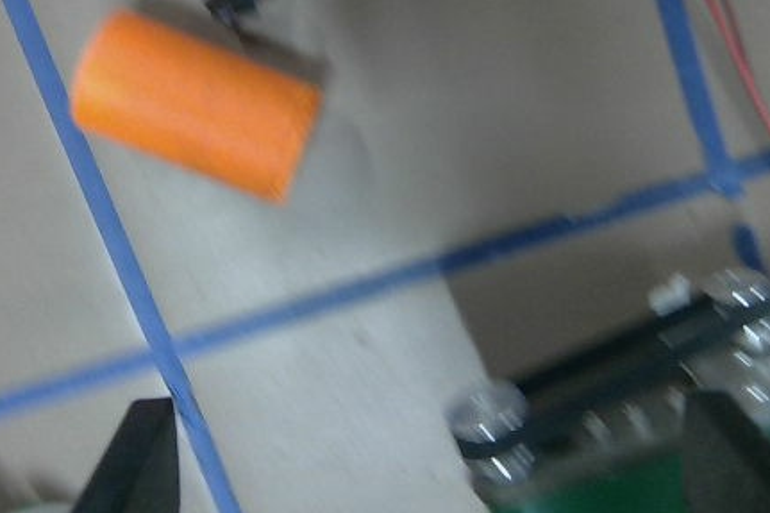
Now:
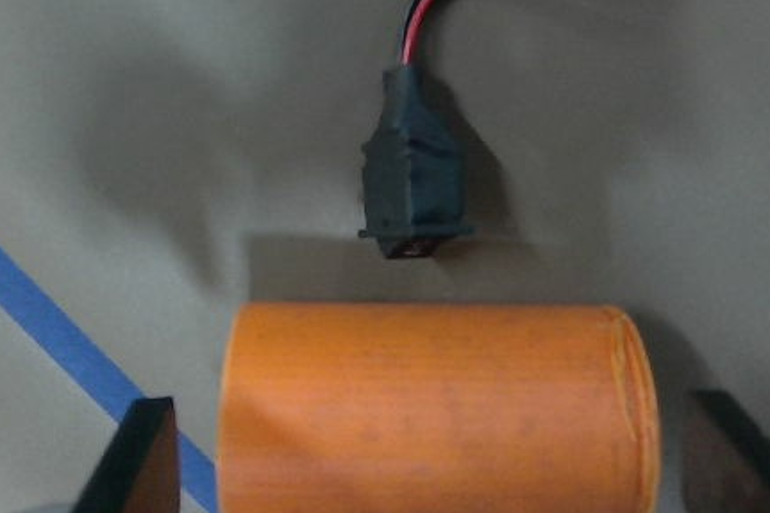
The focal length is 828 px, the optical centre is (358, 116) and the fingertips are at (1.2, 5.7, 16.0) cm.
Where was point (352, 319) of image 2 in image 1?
[178, 36]
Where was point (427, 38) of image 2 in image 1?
out of view
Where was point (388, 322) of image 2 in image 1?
[197, 46]
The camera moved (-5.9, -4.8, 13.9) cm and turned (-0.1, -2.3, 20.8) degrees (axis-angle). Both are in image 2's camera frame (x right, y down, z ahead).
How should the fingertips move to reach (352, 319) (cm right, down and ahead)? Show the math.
In image 1: (178, 36)
Lens distortion: small
Without the rotation = (178, 36) rotated by (0.1, 2.3, -20.8) degrees = (195, 98)
Disparity in y = 98 - 319 = -221 px
Pixels from centre = 98 - 116 = -18 px
Depth = (focal length * move down - pixels from centre * move ahead) / disparity = (828 * (-4.8) - (-18) * 13.9) / (-221) = (-3974.4 - (-250.2)) / (-221) = -3724.2 / (-221) = 16.9 cm
Right of the camera = (x - centre x) * depth / focal length = (352 - 358) * 16.9 / 828 = -0.1 cm
Down from the camera = (y - centre y) * depth / focal length = (319 - 116) * 16.9 / 828 = 4.1 cm
From the fingertips = (right, down, depth) - fingertips = (-0.1, 4.1, 16.9) - (1.2, 5.7, 16.0) = (-1.3, -1.6, 0.9) cm
Between the fingers? maybe
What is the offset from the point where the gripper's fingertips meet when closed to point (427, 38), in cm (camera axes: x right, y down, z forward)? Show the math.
In image 1: out of view, so can't triangulate
Estimated depth ≈ 17.8 cm
Right of the camera = (x - centre x) * depth / focal length = (427 - 358) * 17.8 / 828 = 1.5 cm
Down from the camera = (y - centre y) * depth / focal length = (38 - 116) * 17.8 / 828 = -1.7 cm
From the fingertips = (right, down, depth) - fingertips = (1.5, -1.7, 17.8) - (1.2, 5.7, 16.0) = (0.3, -7.4, 1.8) cm
Between the fingers? no
